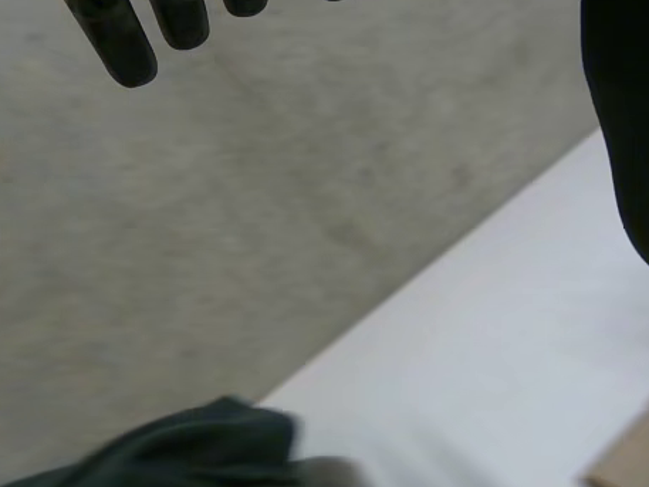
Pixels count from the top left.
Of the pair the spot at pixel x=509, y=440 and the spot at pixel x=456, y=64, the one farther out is the spot at pixel x=456, y=64.
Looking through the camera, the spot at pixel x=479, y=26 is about 75.1 cm away.
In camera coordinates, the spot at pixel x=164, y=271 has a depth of 66.1 cm.
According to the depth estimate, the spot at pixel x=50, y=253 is 62.9 cm from the camera.
